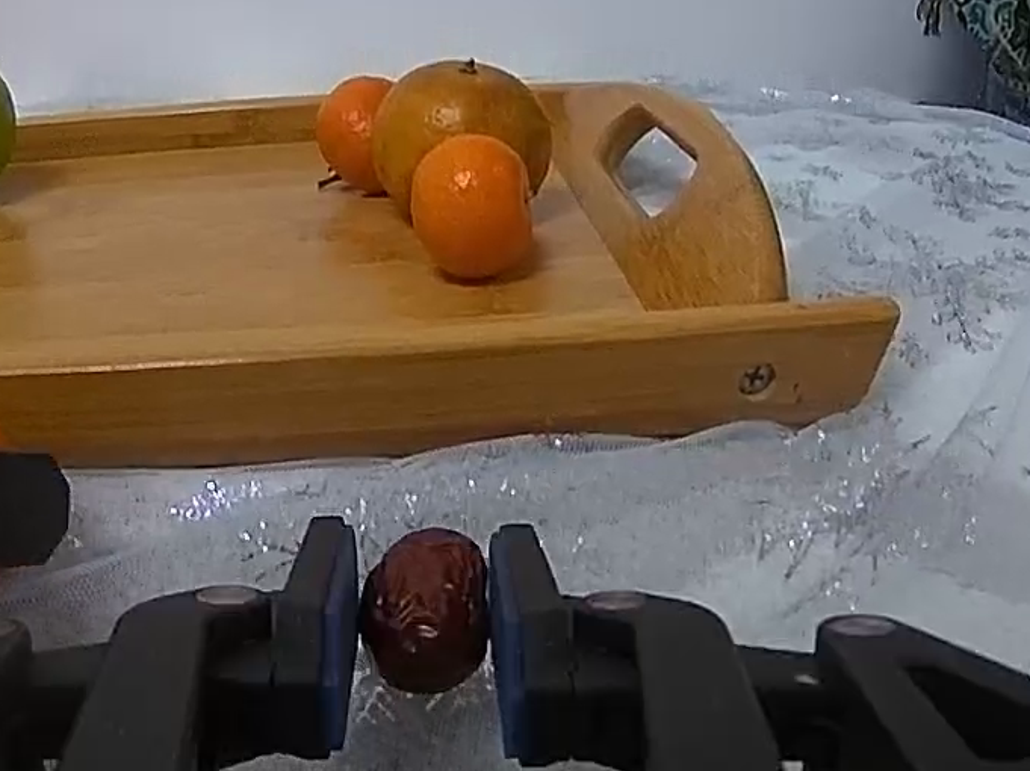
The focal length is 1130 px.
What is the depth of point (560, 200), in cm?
36.0
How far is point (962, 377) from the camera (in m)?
0.25
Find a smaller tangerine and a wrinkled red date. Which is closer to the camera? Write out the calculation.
Smaller tangerine: pixel (466, 185), depth ≈ 28.2 cm
Wrinkled red date: pixel (424, 600), depth ≈ 12.8 cm
Comparison: 12.8 < 28.2
Closer to the camera: wrinkled red date
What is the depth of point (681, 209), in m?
0.29
